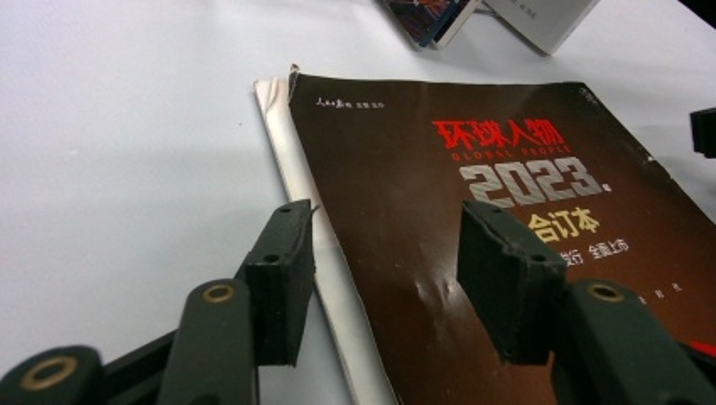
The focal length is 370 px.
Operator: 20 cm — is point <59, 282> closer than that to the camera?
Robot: yes
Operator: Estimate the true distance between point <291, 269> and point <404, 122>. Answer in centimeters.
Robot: 11.3 cm
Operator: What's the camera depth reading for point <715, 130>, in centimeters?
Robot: 17.8 cm
